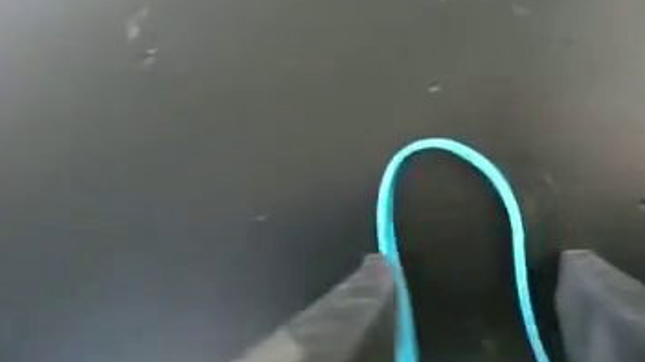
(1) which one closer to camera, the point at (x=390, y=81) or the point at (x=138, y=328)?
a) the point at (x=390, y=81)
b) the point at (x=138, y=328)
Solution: a
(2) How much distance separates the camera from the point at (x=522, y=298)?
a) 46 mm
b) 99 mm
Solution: b
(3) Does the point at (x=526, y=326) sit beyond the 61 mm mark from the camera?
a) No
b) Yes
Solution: b
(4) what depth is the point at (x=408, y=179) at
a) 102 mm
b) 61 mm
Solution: a
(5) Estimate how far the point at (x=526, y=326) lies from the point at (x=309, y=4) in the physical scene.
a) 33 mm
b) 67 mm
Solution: b
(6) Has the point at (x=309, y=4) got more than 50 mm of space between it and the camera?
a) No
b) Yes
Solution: b
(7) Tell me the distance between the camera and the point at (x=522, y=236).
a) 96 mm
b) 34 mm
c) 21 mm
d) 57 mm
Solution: a
